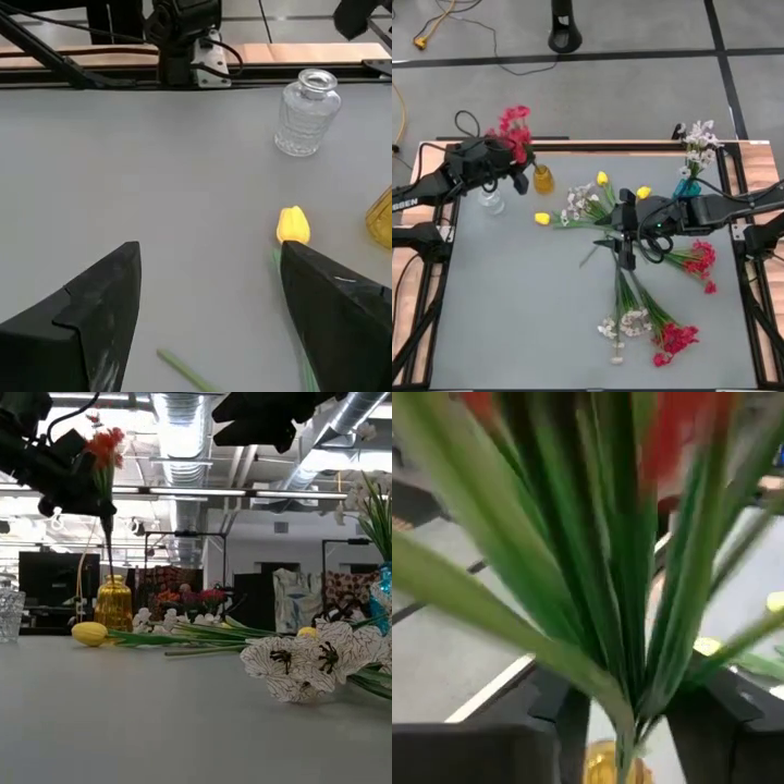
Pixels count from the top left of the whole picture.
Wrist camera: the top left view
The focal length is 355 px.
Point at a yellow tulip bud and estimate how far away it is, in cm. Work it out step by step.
Position in the image: (293, 224)
Endpoints: (278, 225), (308, 225)
Size in pixels = 308 − 278 = 30 px
Actual size ≈ 3.3 cm
Depth = focal length × actual size / size in pixels = 355 × 3.3 / 30 = 39.0 cm
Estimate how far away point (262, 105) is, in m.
0.550
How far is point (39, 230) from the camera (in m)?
0.395
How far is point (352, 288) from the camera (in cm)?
7.3
